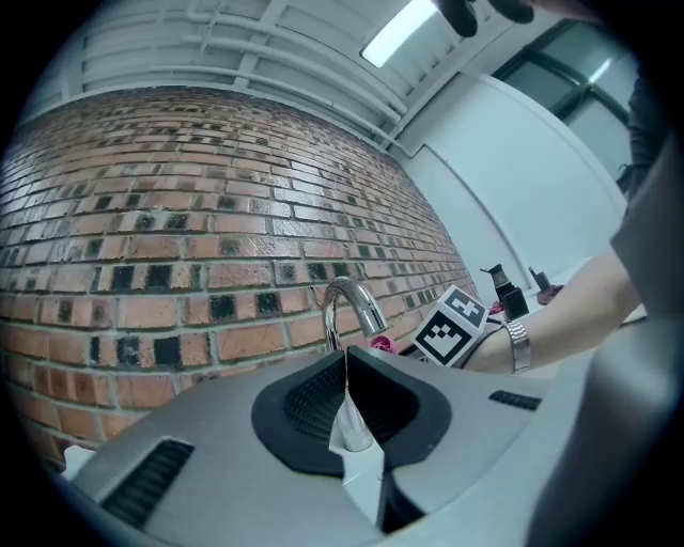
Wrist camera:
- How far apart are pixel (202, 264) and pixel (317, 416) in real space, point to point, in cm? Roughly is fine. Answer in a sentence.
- The 3D distance between pixel (202, 264) and pixel (317, 416) comes to 30 centimetres.
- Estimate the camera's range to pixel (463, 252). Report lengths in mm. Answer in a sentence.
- The distance between the lens and pixel (463, 252) is 1182 millimetres.
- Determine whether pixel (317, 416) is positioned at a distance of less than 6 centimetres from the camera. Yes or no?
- No
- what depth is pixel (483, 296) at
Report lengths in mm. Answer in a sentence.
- From where the picture was taken, pixel (483, 296) is about 1061 millimetres away.
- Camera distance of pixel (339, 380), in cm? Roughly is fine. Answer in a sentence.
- From the lens, pixel (339, 380) is about 9 centimetres away.
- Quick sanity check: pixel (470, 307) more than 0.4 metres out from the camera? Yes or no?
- No
